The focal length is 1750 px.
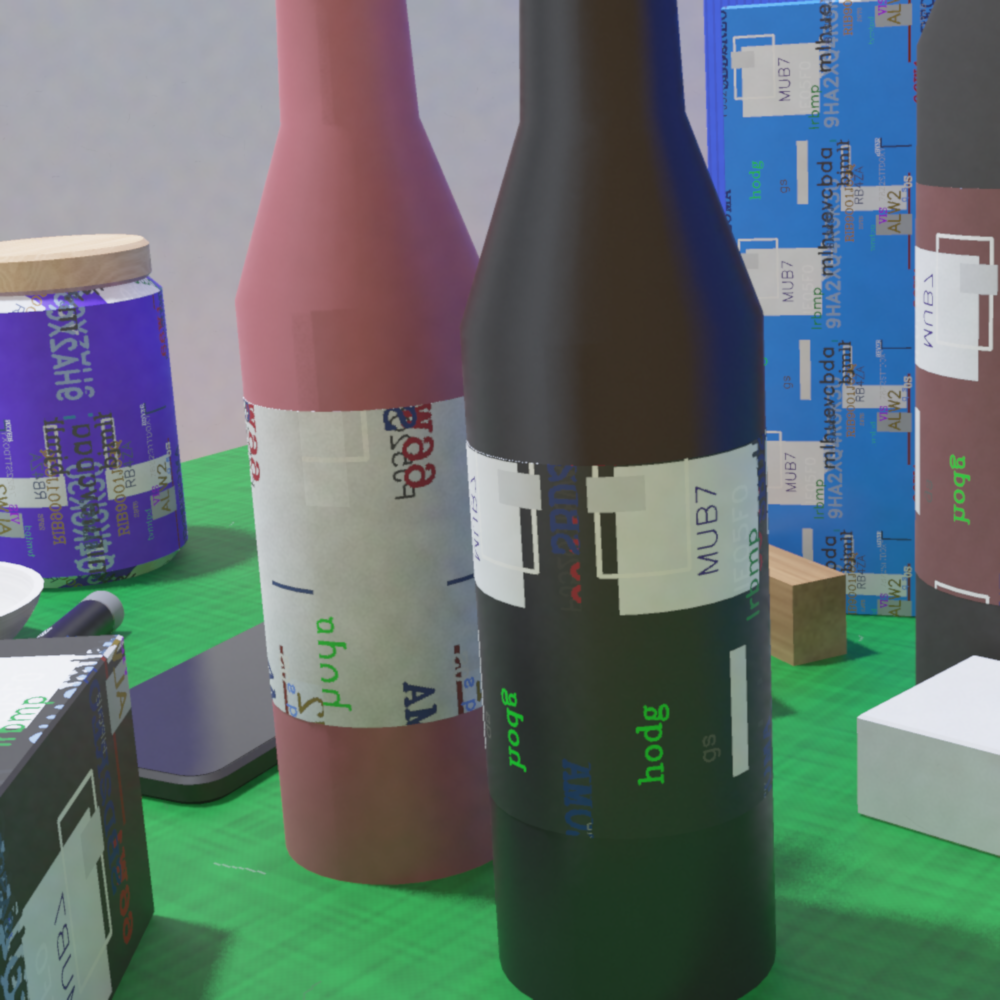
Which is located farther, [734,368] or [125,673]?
[125,673]

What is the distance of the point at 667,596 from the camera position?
33.1 cm

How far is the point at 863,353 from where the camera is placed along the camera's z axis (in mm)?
568

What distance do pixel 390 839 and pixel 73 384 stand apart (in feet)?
0.99

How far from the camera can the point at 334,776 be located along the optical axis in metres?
0.41

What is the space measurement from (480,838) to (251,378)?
0.12 m

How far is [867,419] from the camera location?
57.3 centimetres

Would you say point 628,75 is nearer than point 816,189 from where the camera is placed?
Yes

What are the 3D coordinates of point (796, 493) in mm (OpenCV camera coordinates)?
(99, -2, 587)

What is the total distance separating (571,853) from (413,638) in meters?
0.08

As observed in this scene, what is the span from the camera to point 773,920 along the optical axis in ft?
1.21

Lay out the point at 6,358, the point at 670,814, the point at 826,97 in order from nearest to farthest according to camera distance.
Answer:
the point at 670,814 → the point at 826,97 → the point at 6,358

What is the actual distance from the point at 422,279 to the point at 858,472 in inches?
9.34

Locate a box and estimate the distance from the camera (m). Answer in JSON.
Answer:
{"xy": [832, 274], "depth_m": 0.565}

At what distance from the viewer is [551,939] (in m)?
0.35

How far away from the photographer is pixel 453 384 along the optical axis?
1.298 ft

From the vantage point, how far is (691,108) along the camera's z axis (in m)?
1.58

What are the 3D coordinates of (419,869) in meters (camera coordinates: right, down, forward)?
(-0.019, 0.088, 0.416)
